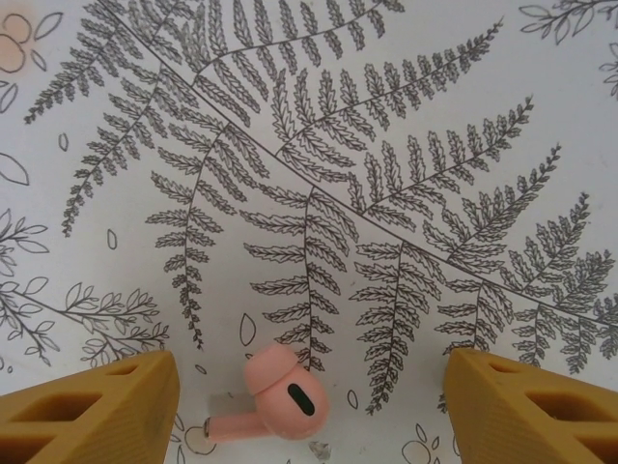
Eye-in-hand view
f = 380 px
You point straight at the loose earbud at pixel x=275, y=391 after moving 0.9 cm left and 0.2 cm down.
